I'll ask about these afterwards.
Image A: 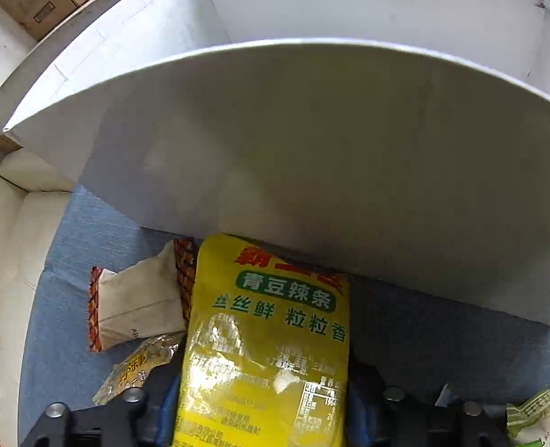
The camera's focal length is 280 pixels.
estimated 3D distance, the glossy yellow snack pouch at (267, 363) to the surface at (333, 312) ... 1.2 in.
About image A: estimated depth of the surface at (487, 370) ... 3.6 in.
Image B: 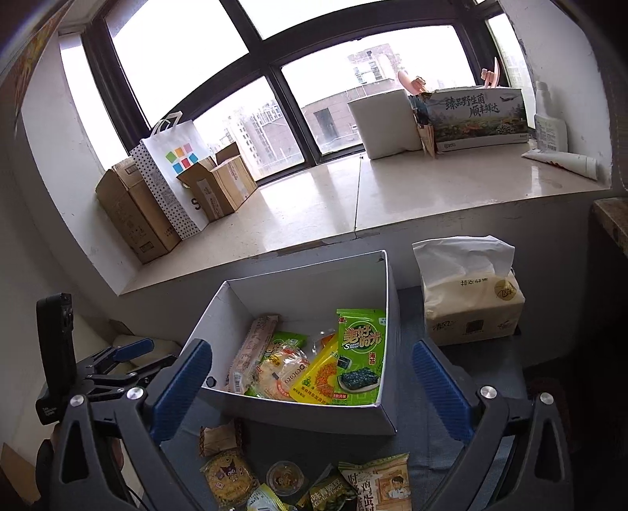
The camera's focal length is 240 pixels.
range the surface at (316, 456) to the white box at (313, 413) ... 4.2 in.
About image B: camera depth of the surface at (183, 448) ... 10.7 in.
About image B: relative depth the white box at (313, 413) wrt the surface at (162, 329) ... -22.0 in.
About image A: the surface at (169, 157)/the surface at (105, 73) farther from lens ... The surface at (105, 73).
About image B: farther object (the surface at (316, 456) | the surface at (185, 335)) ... The surface at (185, 335).
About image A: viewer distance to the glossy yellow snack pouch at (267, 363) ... 3.2 in.
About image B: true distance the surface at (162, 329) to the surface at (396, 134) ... 39.7 in.
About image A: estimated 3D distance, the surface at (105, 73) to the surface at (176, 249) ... 4.7 in.
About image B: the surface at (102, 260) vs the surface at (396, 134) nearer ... The surface at (396, 134).
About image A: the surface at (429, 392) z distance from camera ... 3.8 in.
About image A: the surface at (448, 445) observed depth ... 2.0 in.
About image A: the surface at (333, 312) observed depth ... 3.8 in.
